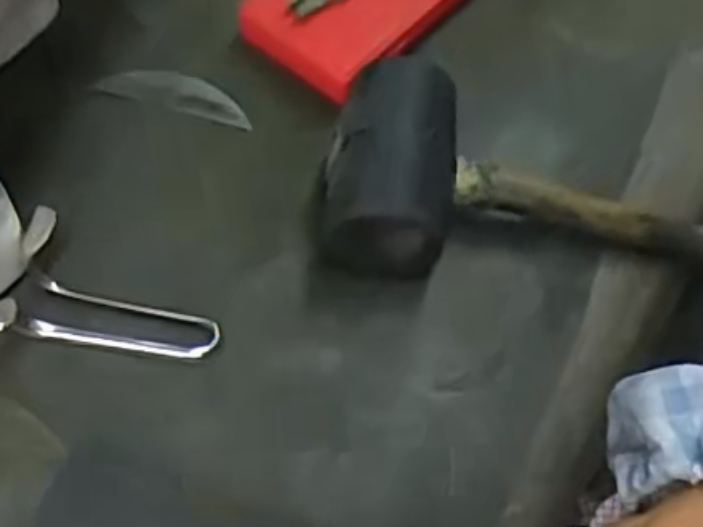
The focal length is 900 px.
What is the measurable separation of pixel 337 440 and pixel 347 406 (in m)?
0.020

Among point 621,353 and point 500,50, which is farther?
point 500,50

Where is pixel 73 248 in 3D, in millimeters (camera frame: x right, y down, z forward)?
(-164, -9, 524)

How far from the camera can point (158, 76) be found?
23.80 inches

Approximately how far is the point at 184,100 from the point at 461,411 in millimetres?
273

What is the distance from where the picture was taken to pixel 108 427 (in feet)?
1.557

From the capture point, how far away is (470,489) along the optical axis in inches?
18.88

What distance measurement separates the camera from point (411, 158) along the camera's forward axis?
51.0cm

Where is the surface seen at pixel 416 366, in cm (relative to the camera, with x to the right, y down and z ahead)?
(3.6, 5.8, 50.9)

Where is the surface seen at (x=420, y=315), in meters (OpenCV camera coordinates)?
(0.039, 0.030, 0.524)

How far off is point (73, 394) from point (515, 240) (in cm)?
28.1

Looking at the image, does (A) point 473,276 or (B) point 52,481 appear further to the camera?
(A) point 473,276

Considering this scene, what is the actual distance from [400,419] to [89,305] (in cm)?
18.8

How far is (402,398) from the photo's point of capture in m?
0.500

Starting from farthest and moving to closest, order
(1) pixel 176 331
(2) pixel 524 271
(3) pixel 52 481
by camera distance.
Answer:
(2) pixel 524 271, (1) pixel 176 331, (3) pixel 52 481

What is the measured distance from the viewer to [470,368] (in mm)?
517

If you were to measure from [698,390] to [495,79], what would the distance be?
33.4 cm

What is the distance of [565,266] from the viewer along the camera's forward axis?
56.5 centimetres

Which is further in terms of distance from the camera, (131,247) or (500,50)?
(500,50)

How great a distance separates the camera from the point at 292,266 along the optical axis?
1.761 ft

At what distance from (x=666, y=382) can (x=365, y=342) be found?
22.0cm

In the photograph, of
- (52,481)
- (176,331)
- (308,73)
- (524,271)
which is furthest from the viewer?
(308,73)

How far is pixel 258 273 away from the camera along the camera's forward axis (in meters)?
0.538
